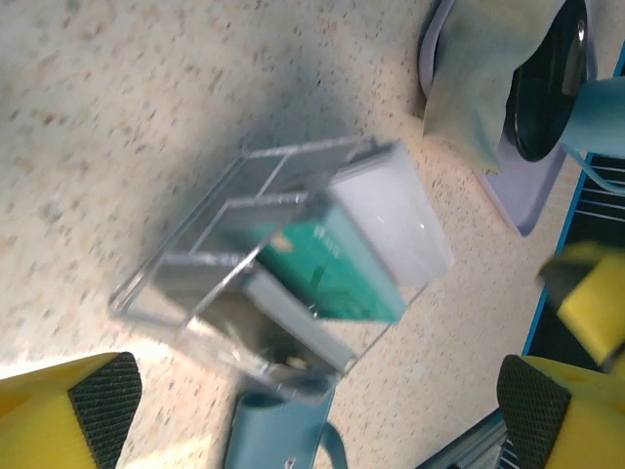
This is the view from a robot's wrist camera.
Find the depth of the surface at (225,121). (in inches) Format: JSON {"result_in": 6.8}
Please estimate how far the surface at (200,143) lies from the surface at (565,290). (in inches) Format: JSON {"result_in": 7.4}
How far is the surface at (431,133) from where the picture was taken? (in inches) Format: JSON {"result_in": 9.4}
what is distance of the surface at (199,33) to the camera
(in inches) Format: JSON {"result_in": 6.1}
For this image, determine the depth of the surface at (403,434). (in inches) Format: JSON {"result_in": 15.5}
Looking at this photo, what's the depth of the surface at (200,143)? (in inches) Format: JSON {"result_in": 6.6}
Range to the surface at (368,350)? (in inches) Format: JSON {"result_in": 12.0}
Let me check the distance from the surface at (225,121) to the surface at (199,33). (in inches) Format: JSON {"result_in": 1.4}
